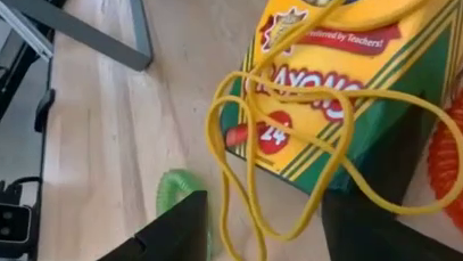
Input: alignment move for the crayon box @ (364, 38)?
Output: right: 3.2 cm, up: 4.6 cm
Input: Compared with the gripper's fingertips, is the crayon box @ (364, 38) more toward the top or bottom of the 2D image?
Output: top
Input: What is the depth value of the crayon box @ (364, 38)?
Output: 11.7 cm
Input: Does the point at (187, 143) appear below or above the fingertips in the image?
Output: above
